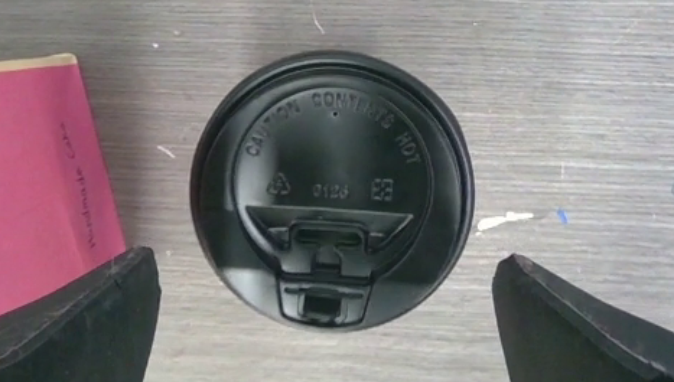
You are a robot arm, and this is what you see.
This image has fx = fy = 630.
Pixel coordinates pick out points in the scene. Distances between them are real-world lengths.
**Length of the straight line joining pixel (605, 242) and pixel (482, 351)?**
Just about 0.082 m.

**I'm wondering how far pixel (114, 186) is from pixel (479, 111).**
Roughly 0.183 m in a straight line.

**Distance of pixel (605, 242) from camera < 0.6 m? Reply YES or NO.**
YES

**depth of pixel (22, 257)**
Pixel (22, 257) sits about 0.225 m away.

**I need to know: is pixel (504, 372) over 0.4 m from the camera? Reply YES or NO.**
NO

